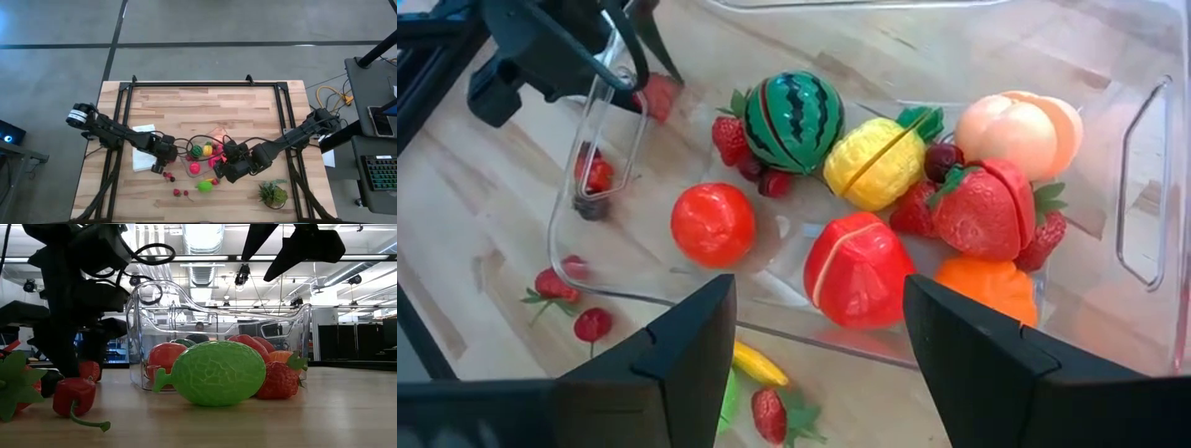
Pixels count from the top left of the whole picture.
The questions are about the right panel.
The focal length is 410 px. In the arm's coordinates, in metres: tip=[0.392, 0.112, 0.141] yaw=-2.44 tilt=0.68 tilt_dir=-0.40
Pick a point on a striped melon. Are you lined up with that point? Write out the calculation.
Striped melon: at (794, 122)
Where the gripper would land if lowered straight down: (884, 306)
Offset right in the picture: about -0.045 m
Offset up in the picture: about 0.105 m
Picture right, in the arm's axes = (cos(yaw), sin(yaw)) = (cos(-2.44), sin(-2.44)) = (-0.764, -0.645)
Picture up, in the arm's axes = (-sin(yaw), cos(yaw)) = (0.645, -0.764)
Move = offset right * picture right + offset up * picture up = -0.045 * (-0.764, -0.645) + 0.105 * (0.645, -0.764) = (0.102, -0.051) m
Target = tip + move = (0.392, 0.112) + (0.102, -0.051) = (0.494, 0.061) m
Length of the move = sqrt(0.102^2 + (-0.051)^2) = 0.114 m
Lined up (within 0.02 m)? 0.114 >= 0.02, so no
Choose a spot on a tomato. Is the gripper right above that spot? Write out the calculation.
Tomato: at (713, 224)
Where the gripper would land if lowered straight down: (884, 306)
Offset right in the picture: about -0.099 m
Offset up in the picture: about 0.049 m
Picture right, in the arm's axes = (cos(yaw), sin(yaw)) = (cos(-2.44), sin(-2.44)) = (-0.764, -0.645)
Picture up, in the arm's axes = (-sin(yaw), cos(yaw)) = (0.645, -0.764)
Move = offset right * picture right + offset up * picture up = -0.099 * (-0.764, -0.645) + 0.049 * (0.645, -0.764) = (0.107, 0.026) m
Target = tip + move = (0.392, 0.112) + (0.107, 0.026) = (0.499, 0.138) m
Length of the move = sqrt(0.107^2 + 0.026^2) = 0.110 m
Lined up (within 0.02 m)? 0.110 >= 0.02, so no
